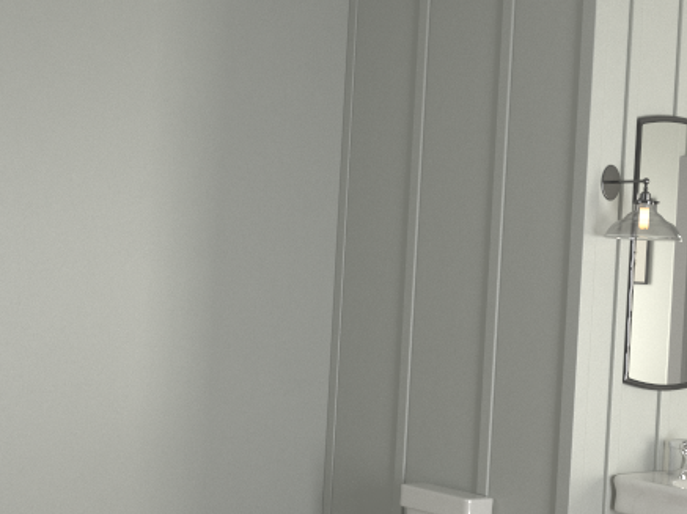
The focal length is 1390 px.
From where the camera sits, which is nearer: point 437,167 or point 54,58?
point 54,58

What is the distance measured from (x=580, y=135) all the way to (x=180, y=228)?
1384 millimetres

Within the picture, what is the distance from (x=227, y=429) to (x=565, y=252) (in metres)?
1.37

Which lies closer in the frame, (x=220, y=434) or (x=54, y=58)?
(x=54, y=58)

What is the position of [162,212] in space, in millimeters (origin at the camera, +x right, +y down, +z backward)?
(-618, -150, -4715)

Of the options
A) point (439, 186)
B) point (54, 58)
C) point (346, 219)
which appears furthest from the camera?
point (346, 219)

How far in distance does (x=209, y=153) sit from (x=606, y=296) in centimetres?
144

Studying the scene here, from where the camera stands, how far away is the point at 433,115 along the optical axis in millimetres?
4857

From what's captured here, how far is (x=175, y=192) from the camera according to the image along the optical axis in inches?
187

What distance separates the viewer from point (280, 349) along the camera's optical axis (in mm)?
5053

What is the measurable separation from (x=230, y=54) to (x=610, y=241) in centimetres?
147

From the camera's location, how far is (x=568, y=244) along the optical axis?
172 inches

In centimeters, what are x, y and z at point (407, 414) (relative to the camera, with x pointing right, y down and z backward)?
(22, 55, -487)

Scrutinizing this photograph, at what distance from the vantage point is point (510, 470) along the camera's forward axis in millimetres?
4499

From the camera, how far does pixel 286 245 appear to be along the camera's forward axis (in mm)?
5062

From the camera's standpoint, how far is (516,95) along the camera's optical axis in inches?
180

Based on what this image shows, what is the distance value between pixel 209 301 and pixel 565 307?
49.2 inches

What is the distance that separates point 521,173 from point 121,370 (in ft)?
4.82

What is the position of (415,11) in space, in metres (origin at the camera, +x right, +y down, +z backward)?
(0.25, -0.86, -4.95)

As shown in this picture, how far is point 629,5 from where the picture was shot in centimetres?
443

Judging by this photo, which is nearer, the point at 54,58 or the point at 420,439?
the point at 54,58

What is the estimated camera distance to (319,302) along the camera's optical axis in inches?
203

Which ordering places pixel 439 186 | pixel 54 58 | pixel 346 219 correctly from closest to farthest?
pixel 54 58, pixel 439 186, pixel 346 219
